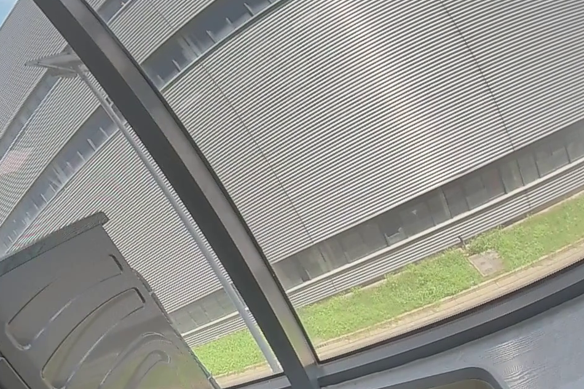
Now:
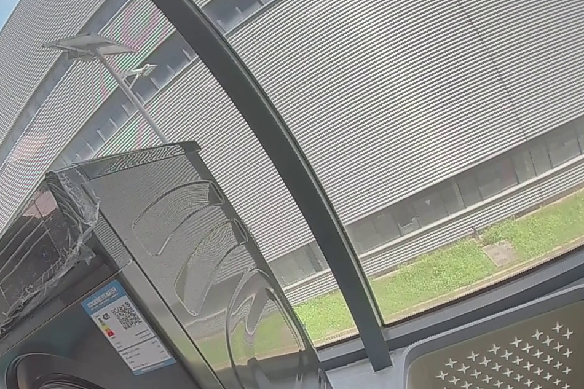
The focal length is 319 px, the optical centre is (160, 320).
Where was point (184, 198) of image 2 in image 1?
[67, 285]
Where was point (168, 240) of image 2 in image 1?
[42, 330]
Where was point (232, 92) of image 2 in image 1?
[153, 149]
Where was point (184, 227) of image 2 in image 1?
[64, 312]
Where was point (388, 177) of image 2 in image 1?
[316, 223]
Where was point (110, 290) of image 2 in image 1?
out of view
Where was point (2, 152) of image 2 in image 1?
out of view
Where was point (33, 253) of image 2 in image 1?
out of view
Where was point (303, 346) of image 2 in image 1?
out of view
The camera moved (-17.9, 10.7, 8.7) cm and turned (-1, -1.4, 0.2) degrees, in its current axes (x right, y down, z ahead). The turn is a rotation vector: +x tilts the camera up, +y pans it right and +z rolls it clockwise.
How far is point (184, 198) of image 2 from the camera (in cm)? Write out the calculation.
Same point in image 1: (67, 285)
Lens distortion: small
Corrected for the turn = (67, 285) rotated by (1, 1.4, -0.2) degrees = (75, 280)
Shift in x = 75 - 184 = -109 px
Pixels from centre = 75 - 160 = -85 px
Depth = (focal length * move right - pixels from centre * move ahead) / shift = (319 * (-17.9) - (-85) * 8.7) / (-109) = (-5710.1 - (-739.5)) / (-109) = -4970.6 / (-109) = 45.6 cm
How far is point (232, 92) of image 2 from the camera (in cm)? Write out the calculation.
Same point in image 1: (153, 149)
Lens distortion: too large to triangulate
Estimated depth ~ 68.2 cm
